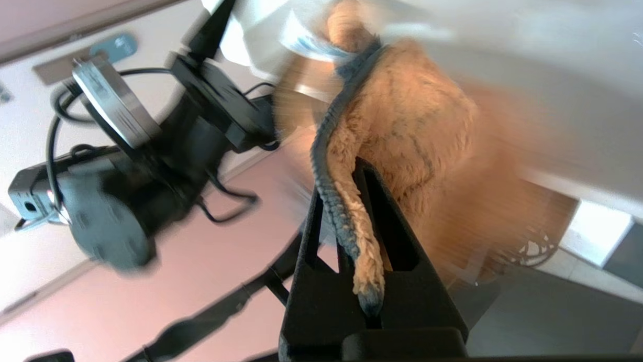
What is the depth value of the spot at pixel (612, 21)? Approximately 24.9 cm.
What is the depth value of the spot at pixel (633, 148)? Approximately 24.9 cm.
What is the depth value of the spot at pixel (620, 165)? Approximately 24.5 cm.
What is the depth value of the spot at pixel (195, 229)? Approximately 140.4 cm.
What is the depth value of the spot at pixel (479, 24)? Approximately 33.6 cm.
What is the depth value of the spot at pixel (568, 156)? Approximately 26.4 cm.
